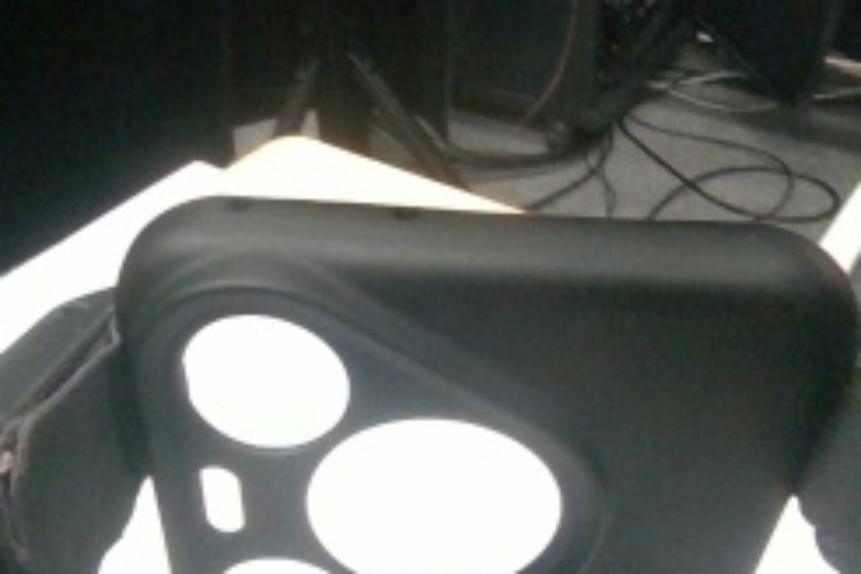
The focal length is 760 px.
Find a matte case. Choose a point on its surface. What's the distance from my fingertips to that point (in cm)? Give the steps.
Where the fingertips would meet: pixel (440, 330), depth: about 11.2 cm
Matte case: pixel (642, 344), depth: about 7.6 cm
Ahead = object depth - fingertip depth = 7.6 - 11.2 = -3.6 cm
Right of the fingertips: about 1.7 cm
Down from the fingertips: about -0.1 cm
Straight-line distance = sqrt(ahead^2 + right^2 + down^2) = sqrt((-3.6)^2 + 1.7^2 + (-0.1)^2) = 4.0 cm
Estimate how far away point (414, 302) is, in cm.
7.5
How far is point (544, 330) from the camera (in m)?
0.076
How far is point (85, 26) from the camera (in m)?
1.215
